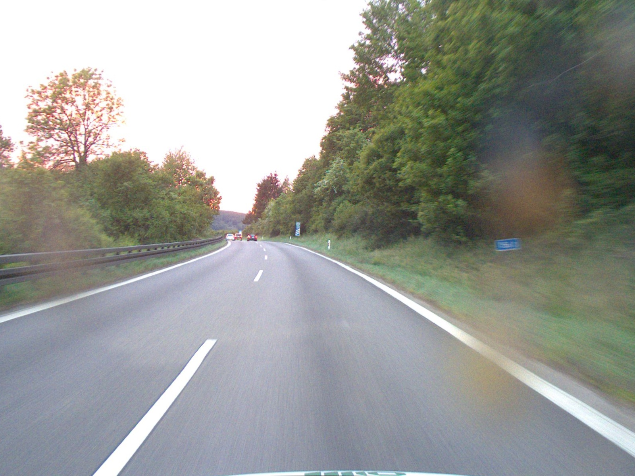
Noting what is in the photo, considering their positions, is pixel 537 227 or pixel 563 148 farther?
pixel 537 227

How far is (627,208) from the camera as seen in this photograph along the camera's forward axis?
15300mm

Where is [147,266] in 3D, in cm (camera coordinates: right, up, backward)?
(-699, -114, -2648)

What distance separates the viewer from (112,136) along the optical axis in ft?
228

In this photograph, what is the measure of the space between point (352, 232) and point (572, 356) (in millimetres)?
51857

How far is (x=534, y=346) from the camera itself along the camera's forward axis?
8.69 meters

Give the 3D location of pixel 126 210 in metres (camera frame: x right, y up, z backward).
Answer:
(-16.54, 2.24, -55.56)

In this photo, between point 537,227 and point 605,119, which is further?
point 537,227

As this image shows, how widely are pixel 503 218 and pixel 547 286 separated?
14.6 metres

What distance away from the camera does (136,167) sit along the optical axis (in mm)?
57723

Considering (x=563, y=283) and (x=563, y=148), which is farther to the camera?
(x=563, y=148)

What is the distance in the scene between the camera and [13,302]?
43.7 ft

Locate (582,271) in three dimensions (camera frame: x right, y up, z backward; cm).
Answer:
(586, -70, -1416)

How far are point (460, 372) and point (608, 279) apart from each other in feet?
23.3

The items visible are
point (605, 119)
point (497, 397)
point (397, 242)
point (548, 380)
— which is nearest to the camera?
point (497, 397)

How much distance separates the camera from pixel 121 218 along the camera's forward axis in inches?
2192

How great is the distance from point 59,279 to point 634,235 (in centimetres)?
1420

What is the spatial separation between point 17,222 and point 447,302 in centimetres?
3194

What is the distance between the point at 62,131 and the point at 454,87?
157ft

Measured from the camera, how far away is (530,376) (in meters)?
6.93

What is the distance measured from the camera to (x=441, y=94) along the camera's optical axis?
24573 millimetres

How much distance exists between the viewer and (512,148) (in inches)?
1096

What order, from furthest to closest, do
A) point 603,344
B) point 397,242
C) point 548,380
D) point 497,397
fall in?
point 397,242
point 603,344
point 548,380
point 497,397
